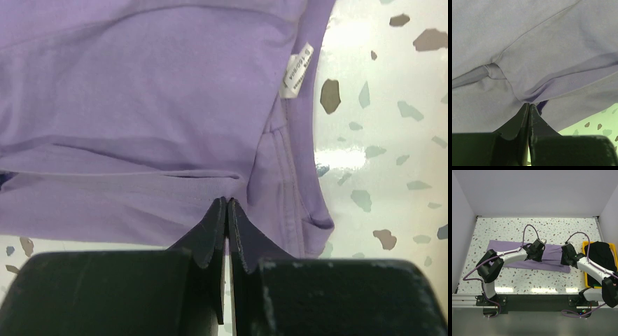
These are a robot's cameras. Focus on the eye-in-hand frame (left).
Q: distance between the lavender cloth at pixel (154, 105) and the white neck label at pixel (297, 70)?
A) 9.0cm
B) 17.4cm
A
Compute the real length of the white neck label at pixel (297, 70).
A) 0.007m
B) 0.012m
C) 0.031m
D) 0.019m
C
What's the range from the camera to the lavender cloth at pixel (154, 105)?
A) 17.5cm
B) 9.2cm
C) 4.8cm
A
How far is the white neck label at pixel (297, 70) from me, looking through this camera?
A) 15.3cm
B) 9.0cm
A
